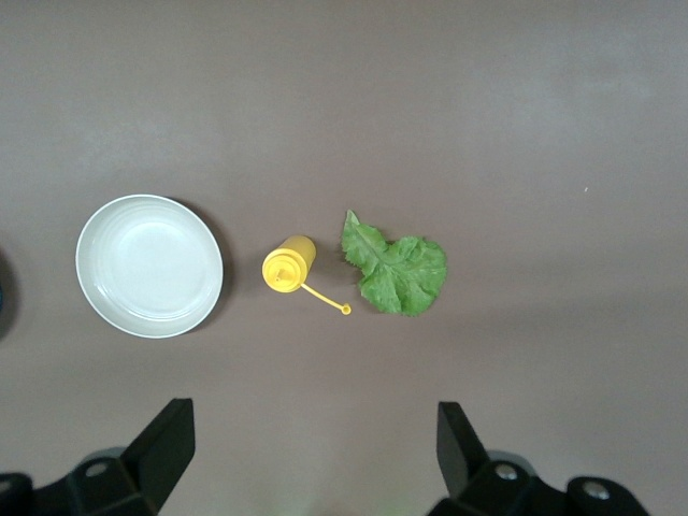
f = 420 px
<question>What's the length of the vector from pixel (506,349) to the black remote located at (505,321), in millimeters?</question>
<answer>No black remote visible</answer>
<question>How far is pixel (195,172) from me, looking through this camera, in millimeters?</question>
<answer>556</answer>
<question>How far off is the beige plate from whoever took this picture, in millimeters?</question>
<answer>576</answer>
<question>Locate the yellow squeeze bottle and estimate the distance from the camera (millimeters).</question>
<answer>(288,266), 426 mm</answer>
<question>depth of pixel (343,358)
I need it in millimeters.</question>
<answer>607</answer>
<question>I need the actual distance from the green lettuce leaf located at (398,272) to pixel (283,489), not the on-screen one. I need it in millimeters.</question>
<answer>393</answer>
